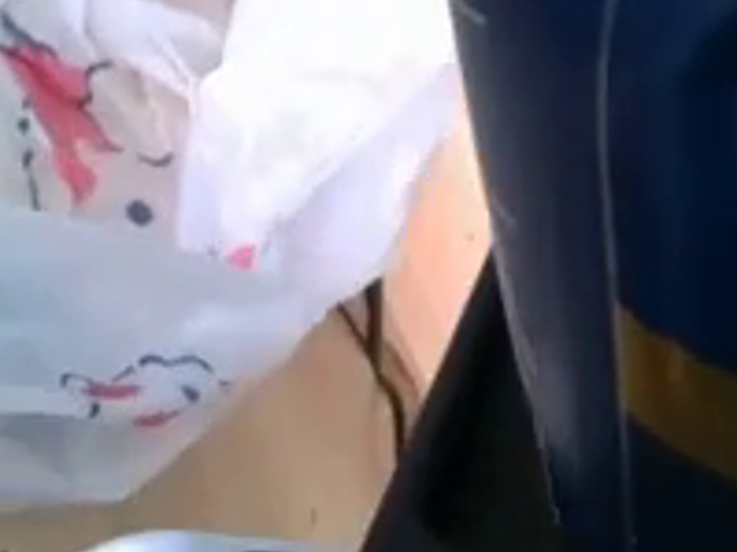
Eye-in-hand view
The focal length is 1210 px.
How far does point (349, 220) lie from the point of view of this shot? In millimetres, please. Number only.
338
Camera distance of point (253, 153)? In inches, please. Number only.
14.2
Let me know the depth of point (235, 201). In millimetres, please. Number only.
353
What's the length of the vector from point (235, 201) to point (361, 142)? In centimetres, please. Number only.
3.8
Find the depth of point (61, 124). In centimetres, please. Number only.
35.8
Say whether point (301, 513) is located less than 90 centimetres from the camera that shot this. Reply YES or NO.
YES
